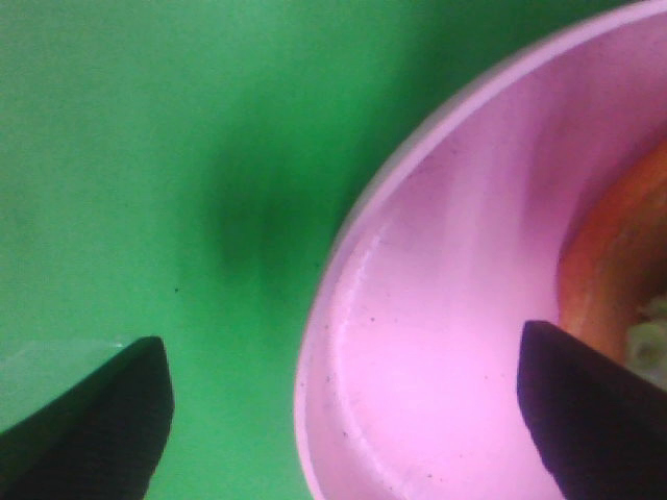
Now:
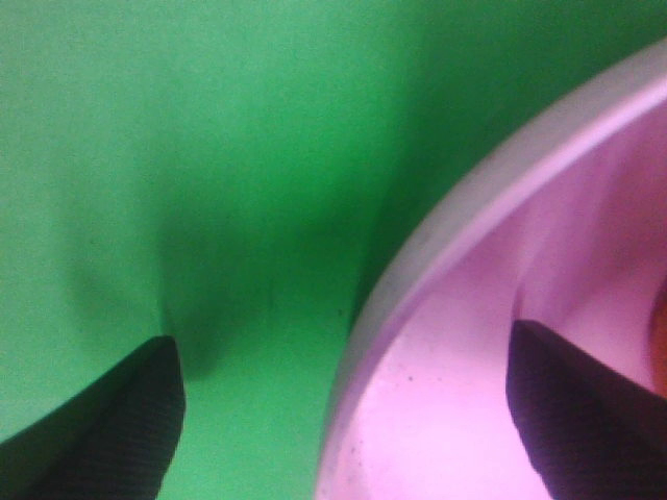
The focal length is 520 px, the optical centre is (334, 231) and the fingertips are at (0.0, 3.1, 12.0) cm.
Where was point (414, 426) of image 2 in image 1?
[377, 367]
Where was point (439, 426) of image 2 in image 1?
[398, 367]
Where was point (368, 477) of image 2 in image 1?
[341, 407]
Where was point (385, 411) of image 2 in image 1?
[354, 347]
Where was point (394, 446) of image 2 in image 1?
[362, 385]
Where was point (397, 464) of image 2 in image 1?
[365, 402]
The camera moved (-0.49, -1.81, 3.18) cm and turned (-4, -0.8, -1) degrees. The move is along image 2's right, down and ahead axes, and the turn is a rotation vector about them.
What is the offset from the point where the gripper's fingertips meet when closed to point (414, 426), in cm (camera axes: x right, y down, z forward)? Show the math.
Same point in image 1: (377, 367)
Lens distortion: small
With the camera's turn undone = (377, 367) rotated by (4, 0.8, 1) degrees = (382, 330)
Parallax in y = 330 - 426 = -96 px
Pixels from centre = 330 - 231 = 99 px
Depth = (focal length · move down - pixels from centre · move ahead) / parallax = (520 · (-1.81) - 99 · 3.18) / (-96) = (-941.2 - 314.82) / (-96) = -1256.02 / (-96) = 13.1 cm
Right of the camera = (x - centre x) · depth / focal length = (414 - 334) · 13.1 / 520 = 2.0 cm
Down from the camera = (y - centre y) · depth / focal length = (426 - 231) · 13.1 / 520 = 4.9 cm
Offset = (right, down, depth) - fingertips = (2.0, 4.9, 13.1) - (0.0, 3.1, 12.0) = (2.0, 1.8, 1.1) cm
Between the fingers? no
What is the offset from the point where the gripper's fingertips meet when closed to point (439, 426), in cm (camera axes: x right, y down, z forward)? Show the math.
Same point in image 1: (398, 367)
Lens distortion: small
With the camera's turn undone = (398, 367) rotated by (4, 0.8, 1) degrees = (402, 330)
Parallax in y = 330 - 426 = -96 px
Pixels from centre = 330 - 231 = 99 px
Depth = (focal length · move down - pixels from centre · move ahead) / parallax = (520 · (-1.81) - 99 · 3.18) / (-96) = (-941.2 - 314.82) / (-96) = -1256.02 / (-96) = 13.1 cm
Right of the camera = (x - centre x) · depth / focal length = (439 - 334) · 13.1 / 520 = 2.6 cm
Down from the camera = (y - centre y) · depth / focal length = (426 - 231) · 13.1 / 520 = 4.9 cm
Offset = (right, down, depth) - fingertips = (2.6, 4.9, 13.1) - (0.0, 3.1, 12.0) = (2.6, 1.8, 1.1) cm
Between the fingers? no
